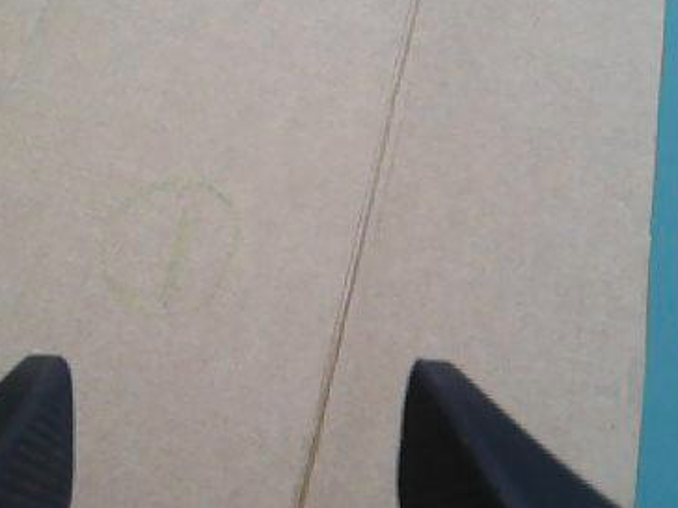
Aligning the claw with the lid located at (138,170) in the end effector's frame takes 36 millimetres to the left and 46 millimetres down.
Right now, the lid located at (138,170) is 233 millimetres from the gripper tips.
